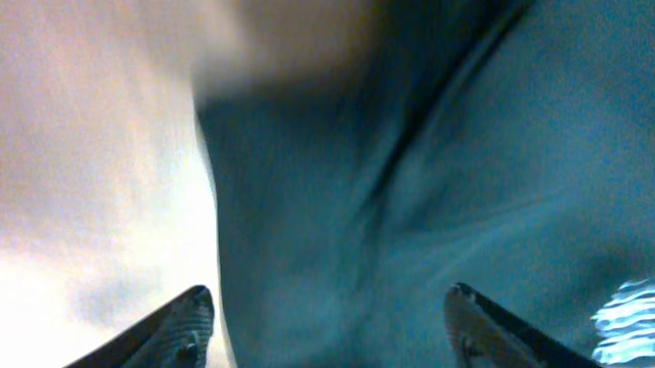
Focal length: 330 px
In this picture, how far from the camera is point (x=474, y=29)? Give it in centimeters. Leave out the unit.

12.1

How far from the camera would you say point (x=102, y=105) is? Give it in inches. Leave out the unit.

5.2

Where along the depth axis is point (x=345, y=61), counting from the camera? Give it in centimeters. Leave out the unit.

12.6

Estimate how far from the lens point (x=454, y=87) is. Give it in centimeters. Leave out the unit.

13.5

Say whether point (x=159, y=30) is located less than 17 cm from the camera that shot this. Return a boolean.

true

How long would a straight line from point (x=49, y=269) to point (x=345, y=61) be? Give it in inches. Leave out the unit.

6.9

